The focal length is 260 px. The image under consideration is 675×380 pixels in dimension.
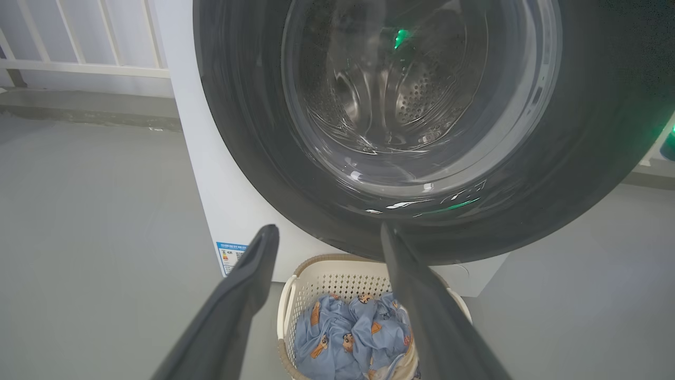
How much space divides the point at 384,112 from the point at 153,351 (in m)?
0.558

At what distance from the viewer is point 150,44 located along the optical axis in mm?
1038

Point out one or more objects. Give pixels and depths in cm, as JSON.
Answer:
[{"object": "door", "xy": [253, 132], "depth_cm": 34.6}, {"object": "white railing", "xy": [79, 47], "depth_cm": 103.8}]

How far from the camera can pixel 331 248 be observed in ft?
1.612

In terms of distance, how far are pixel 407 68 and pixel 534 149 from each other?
0.640ft

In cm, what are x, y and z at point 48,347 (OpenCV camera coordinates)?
(-49.8, 28.2, 42.1)

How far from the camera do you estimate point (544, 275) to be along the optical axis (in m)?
0.660

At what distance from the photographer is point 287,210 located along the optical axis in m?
0.406

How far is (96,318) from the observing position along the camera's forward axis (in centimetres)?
47.3

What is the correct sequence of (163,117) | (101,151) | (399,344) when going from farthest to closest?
(163,117)
(101,151)
(399,344)

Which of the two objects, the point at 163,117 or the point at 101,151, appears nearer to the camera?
the point at 101,151

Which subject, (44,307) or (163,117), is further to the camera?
(163,117)

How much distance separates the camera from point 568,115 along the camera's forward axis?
29.5 centimetres

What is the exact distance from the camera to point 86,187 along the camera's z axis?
30.70 inches

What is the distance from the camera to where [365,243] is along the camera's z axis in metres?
0.421

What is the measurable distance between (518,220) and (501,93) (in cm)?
17.5

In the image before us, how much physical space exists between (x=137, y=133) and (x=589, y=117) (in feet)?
4.662

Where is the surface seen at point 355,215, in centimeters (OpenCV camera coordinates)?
(3.2, 4.9, 41.1)
